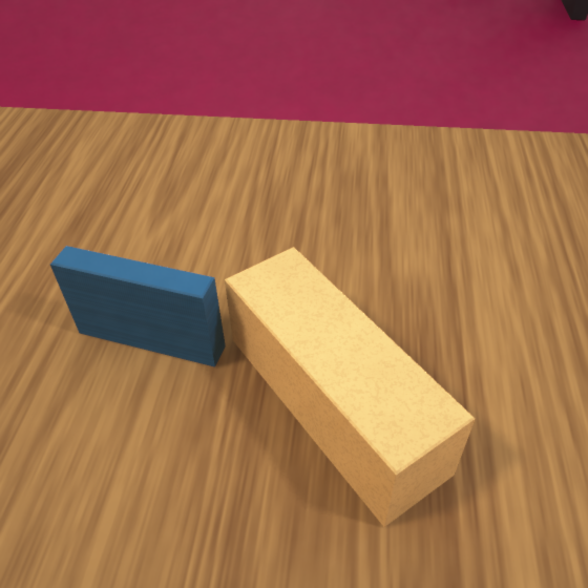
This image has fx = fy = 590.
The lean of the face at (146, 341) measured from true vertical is 0°.
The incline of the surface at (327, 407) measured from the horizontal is 90°.
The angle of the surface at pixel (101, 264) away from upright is 90°.
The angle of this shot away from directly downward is 44°.
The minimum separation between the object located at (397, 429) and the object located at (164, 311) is 0.5 cm.
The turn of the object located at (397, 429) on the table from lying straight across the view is 55°.
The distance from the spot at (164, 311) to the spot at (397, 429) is 11.8 cm.
